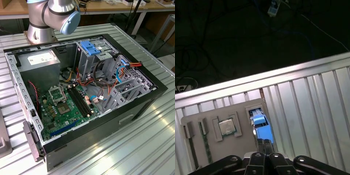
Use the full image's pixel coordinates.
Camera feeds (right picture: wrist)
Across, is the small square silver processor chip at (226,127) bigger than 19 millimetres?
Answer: yes
